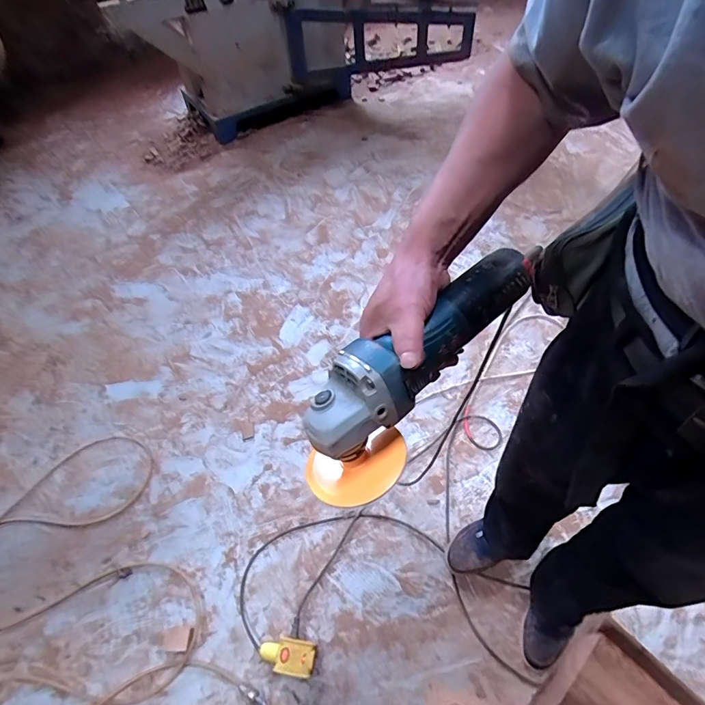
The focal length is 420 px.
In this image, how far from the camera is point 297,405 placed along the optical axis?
4.301 ft

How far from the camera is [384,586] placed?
3.372 ft

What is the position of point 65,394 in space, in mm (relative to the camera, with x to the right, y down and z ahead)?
(-928, 136, 1354)

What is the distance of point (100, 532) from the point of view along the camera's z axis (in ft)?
3.669

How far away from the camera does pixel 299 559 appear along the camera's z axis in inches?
41.87

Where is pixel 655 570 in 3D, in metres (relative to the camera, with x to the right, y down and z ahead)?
(0.423, 0.304, 0.585)

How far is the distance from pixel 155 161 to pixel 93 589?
6.151 ft

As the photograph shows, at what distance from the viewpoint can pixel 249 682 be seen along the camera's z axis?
92.4 centimetres

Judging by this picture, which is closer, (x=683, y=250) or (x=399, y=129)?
(x=683, y=250)

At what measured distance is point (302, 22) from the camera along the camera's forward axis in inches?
82.99

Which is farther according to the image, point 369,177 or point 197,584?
point 369,177

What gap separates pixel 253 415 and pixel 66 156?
178.3 centimetres

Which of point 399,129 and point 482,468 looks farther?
point 399,129

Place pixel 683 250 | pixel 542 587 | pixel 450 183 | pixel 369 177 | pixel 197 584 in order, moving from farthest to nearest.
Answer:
1. pixel 369 177
2. pixel 197 584
3. pixel 542 587
4. pixel 450 183
5. pixel 683 250

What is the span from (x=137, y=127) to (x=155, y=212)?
28.14 inches

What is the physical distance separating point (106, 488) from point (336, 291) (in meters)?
0.980

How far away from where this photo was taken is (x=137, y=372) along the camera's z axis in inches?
56.09

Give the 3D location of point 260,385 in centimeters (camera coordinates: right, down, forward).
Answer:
(-30.0, 10.8, 136.7)

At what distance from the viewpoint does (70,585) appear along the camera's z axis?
3.435 ft

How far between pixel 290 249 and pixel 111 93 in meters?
1.420

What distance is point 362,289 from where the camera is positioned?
1605mm

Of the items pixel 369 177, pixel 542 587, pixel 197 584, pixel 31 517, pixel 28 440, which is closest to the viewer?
pixel 542 587

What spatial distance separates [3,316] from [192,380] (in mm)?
780
